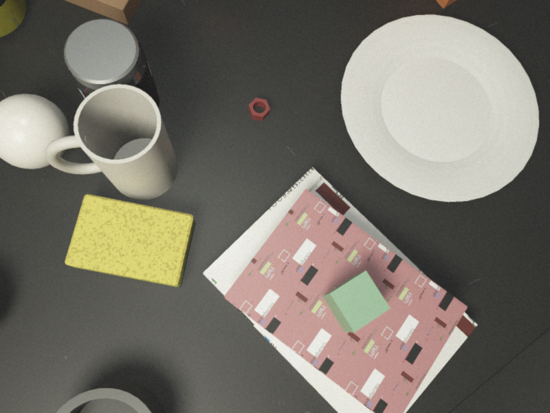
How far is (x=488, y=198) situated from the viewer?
49.0cm

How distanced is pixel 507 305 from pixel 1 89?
54.7cm

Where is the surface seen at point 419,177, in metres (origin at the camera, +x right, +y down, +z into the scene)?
(0.145, -0.029, 0.477)

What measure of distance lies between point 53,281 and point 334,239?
0.259m

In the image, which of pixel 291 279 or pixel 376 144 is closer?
pixel 291 279

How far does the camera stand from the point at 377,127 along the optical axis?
19.29 inches

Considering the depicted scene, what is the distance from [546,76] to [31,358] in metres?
0.599

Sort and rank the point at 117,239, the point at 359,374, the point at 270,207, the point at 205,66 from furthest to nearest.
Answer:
the point at 205,66
the point at 270,207
the point at 117,239
the point at 359,374

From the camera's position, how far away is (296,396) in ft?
1.407

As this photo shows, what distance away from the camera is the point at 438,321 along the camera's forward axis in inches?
16.05

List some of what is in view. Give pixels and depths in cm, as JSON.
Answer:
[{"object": "cube", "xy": [356, 302], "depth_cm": 37.1}, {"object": "nut", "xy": [259, 103], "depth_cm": 49.0}, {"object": "sponge", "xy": [131, 241], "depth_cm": 42.4}, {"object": "jar", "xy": [107, 58], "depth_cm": 38.7}]

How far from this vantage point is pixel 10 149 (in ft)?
1.334

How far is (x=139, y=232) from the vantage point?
426 mm

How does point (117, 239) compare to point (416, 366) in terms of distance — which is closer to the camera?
point (416, 366)

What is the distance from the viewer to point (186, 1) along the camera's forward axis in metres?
0.518

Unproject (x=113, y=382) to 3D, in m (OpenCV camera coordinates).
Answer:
(-0.140, 0.153, 0.413)

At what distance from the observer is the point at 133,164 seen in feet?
1.199

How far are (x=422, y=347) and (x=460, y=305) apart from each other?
0.051 meters
